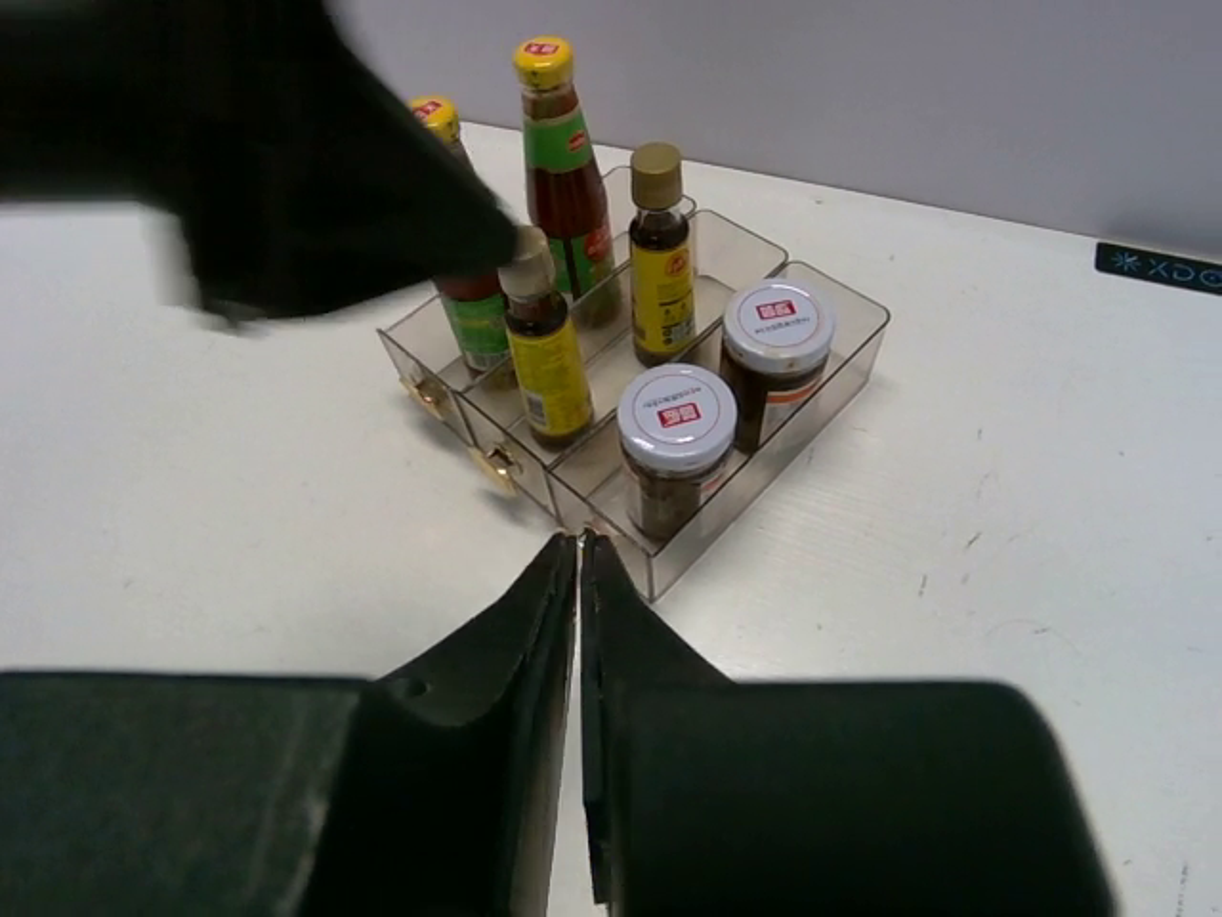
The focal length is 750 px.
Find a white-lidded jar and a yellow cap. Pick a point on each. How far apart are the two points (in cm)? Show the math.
White-lidded jar: pixel (676, 415), depth ≈ 38.3 cm
Yellow cap: pixel (541, 58), depth ≈ 39.8 cm
Gap across the image ≈ 20.5 cm
Depth gap = 39.8 − 38.3 = 1.5 cm
Distance = √(gap across the image² + depth gap²) = √(20.5² + 1.5²) = 20.6 cm
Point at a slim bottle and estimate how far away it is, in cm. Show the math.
Pixel: (545, 348)
Edges: (511, 344), (573, 331)
Apparent size = √((573 − 511)² + (344 − 331)²) = 63 px
Real size ≈ 3.5 cm
Depth = focal length × real size / apparent size = 750 × 3.5 / 63 = 41.7 cm
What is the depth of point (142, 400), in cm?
55.0
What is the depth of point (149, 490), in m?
0.505
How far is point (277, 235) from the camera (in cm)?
17.8
